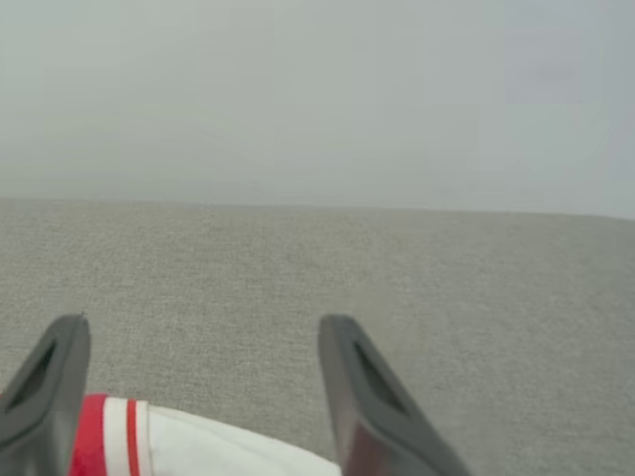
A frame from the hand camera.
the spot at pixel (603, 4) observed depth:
593mm
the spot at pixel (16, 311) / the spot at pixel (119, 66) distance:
336mm
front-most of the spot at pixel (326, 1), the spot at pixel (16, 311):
the spot at pixel (16, 311)
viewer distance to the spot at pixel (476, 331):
355mm
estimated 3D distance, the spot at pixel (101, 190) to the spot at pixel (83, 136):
64mm
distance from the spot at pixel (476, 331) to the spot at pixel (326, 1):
354mm
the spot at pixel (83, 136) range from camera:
610mm
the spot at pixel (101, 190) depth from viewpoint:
641mm
